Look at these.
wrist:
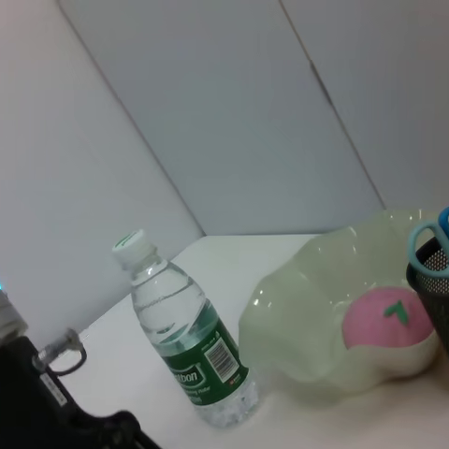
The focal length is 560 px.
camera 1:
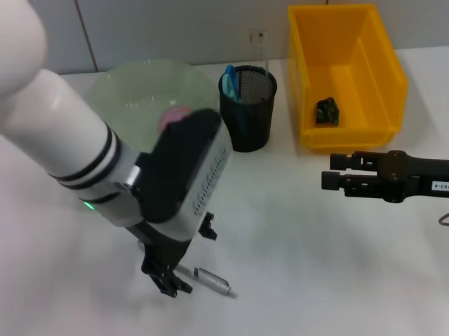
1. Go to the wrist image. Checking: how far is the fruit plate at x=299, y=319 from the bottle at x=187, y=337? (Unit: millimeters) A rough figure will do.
129
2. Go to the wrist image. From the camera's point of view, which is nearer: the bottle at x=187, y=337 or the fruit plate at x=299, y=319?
bottle
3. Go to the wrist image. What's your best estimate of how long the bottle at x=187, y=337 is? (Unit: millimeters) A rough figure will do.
183
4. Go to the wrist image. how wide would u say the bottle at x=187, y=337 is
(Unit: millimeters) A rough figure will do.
59
